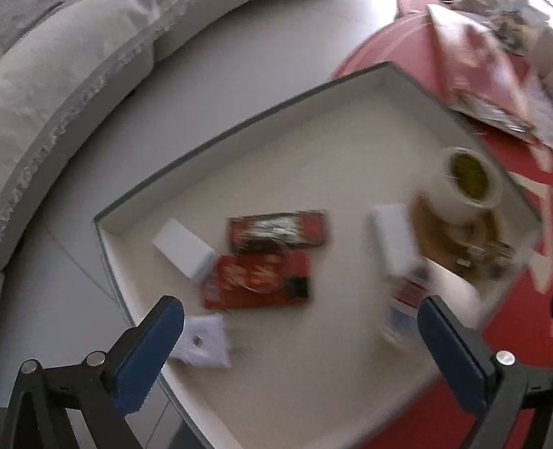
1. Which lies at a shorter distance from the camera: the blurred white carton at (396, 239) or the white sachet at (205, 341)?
the white sachet
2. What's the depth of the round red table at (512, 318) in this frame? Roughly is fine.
0.16 m
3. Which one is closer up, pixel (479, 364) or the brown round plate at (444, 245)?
pixel (479, 364)
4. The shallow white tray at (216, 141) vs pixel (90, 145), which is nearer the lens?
the shallow white tray at (216, 141)
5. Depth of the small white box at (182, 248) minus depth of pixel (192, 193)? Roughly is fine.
-0.03 m
